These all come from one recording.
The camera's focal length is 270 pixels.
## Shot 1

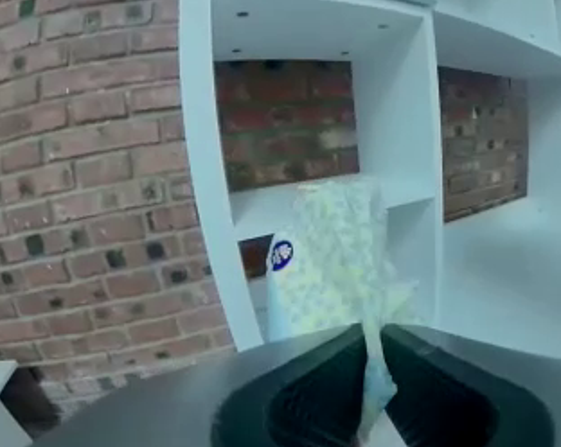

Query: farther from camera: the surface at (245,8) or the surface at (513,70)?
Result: the surface at (513,70)
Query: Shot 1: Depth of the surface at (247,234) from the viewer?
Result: 290 millimeters
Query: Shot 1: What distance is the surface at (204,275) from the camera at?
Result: 624 millimeters
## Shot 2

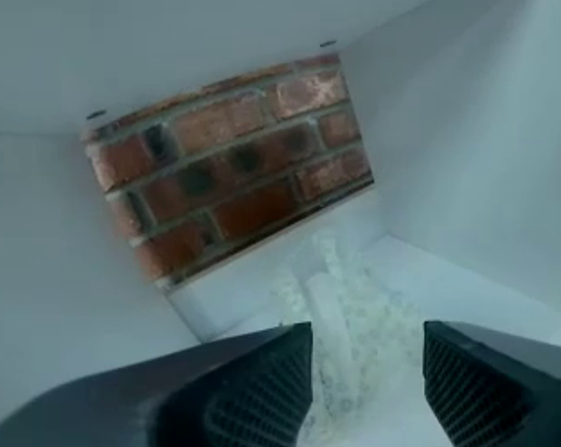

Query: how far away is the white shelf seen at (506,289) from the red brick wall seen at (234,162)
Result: 335 millimeters
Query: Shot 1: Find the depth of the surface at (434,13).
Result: 270 millimeters
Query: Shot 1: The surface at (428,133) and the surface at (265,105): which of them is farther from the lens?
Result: the surface at (265,105)
